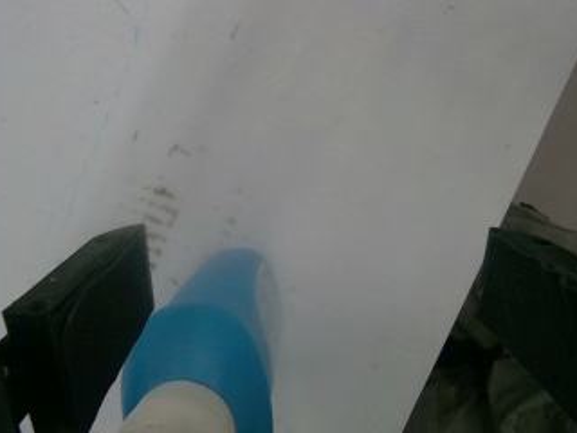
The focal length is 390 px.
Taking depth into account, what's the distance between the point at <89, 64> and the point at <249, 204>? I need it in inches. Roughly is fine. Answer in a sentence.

It comes to 6 inches.

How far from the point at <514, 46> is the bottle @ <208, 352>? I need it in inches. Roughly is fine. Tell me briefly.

Looks like 12 inches.

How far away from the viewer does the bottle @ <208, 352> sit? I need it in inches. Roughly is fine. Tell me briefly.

Roughly 5 inches.

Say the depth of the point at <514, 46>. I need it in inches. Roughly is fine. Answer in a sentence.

That's 11 inches.

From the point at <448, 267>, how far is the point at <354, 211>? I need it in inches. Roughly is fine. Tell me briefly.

Best guess: 3 inches.

